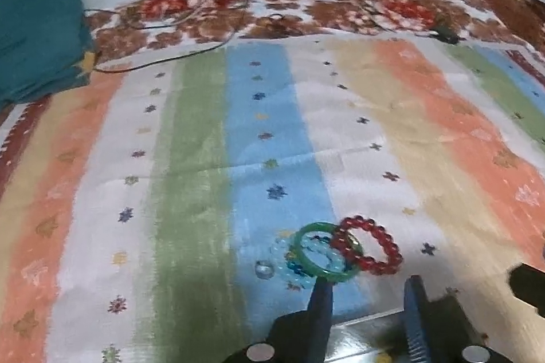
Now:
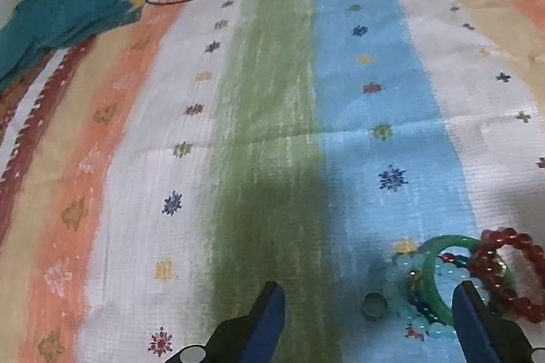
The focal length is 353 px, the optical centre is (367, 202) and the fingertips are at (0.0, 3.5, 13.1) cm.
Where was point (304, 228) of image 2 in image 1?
[217, 226]
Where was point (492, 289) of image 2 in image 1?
[346, 254]
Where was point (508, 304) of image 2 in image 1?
[356, 263]
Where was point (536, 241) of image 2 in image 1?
[379, 223]
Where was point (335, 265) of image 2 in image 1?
[238, 247]
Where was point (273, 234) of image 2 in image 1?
[196, 230]
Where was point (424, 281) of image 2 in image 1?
[298, 253]
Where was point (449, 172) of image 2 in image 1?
[316, 185]
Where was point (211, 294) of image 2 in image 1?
[155, 268]
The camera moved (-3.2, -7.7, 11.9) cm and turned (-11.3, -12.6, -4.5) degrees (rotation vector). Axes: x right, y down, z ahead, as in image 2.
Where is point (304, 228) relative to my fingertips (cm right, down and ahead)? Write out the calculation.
Match in image 1: (217, 226)
Lens distortion: small
Corrected for the turn = (217, 226) rotated by (11.3, 12.6, 4.5) degrees = (303, 148)
Parallax in y = 148 - 228 = -80 px
Pixels from centre = 148 - 202 = -54 px
Depth = (focal length * move down - pixels from centre * move ahead) / parallax = (353 * (-7.7) - (-54) * 11.9) / (-80) = (-2718.1 - (-642.6)) / (-80) = -2075.5 / (-80) = 25.9 cm
Right of the camera = (x - centre x) * depth / focal length = (304 - 367) * 25.9 / 353 = -4.6 cm
Down from the camera = (y - centre y) * depth / focal length = (228 - 202) * 25.9 / 353 = 1.9 cm
Offset = (right, down, depth) - fingertips = (-4.6, 1.9, 25.9) - (0.0, 3.5, 13.1) = (-4.6, -1.6, 12.8) cm
If I closed now, would that point be between the fingertips? no
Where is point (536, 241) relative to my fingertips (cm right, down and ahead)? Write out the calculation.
Match in image 1: (379, 223)
Lens distortion: large, but it has little effect on this depth
Corrected for the turn = (379, 223) rotated by (11.3, 12.6, 4.5) degrees = (460, 156)
Parallax in y = 156 - 241 = -85 px
Pixels from centre = 156 - 202 = -46 px
Depth = (focal length * move down - pixels from centre * move ahead) / parallax = (353 * (-7.7) - (-46) * 11.9) / (-85) = (-2718.1 - (-547.4)) / (-85) = -2170.7 / (-85) = 25.5 cm
Right of the camera: about 13.3 cm
Down from the camera: about 3.1 cm
Offset = (right, down, depth) - fingertips = (13.3, 3.1, 25.5) - (0.0, 3.5, 13.1) = (13.3, -0.4, 12.4) cm
If I closed now, would that point be between the fingertips? no
